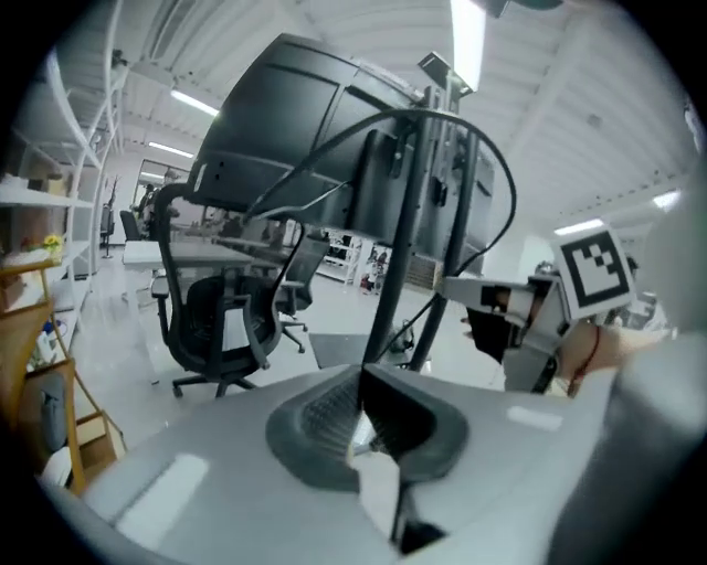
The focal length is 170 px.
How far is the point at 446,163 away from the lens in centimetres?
40.5

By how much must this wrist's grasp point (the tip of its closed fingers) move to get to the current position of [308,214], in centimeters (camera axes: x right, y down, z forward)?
(-11.9, -21.4, 25.3)

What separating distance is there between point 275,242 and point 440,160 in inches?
24.03

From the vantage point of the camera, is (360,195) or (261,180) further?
(360,195)

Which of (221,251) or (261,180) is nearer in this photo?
(261,180)

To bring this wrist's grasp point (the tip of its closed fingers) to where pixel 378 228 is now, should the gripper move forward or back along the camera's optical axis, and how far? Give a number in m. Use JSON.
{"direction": "forward", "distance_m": 0.321}

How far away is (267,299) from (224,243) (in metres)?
0.30

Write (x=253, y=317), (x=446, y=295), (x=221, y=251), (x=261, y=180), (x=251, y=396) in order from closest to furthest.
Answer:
1. (x=251, y=396)
2. (x=446, y=295)
3. (x=261, y=180)
4. (x=221, y=251)
5. (x=253, y=317)

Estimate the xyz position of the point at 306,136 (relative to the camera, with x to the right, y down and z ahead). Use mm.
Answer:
(-122, -362, 321)

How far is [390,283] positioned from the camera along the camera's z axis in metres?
0.40

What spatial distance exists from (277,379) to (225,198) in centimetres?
114.6

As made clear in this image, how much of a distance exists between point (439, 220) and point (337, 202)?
1.134ft

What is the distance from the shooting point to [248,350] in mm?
563

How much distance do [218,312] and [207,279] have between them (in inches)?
4.60

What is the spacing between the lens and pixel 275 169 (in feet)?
1.02

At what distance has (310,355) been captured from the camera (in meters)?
1.35

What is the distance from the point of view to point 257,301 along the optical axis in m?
0.63

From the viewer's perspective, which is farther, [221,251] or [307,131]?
[221,251]

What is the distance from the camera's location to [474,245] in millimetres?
673

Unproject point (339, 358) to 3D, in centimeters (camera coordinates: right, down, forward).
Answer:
(-5.3, 23.7, 50.2)

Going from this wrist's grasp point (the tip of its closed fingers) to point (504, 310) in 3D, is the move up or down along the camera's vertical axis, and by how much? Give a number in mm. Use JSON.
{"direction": "up", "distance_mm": 29}

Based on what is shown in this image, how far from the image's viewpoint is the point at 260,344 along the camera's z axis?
0.65 m

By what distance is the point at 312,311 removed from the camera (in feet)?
7.40

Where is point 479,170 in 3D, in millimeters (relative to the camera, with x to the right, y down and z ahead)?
(473, -435, 480)

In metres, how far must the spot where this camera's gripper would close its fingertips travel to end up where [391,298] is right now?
0.30

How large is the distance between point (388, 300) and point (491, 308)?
27.9 cm

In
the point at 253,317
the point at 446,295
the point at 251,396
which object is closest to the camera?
the point at 251,396
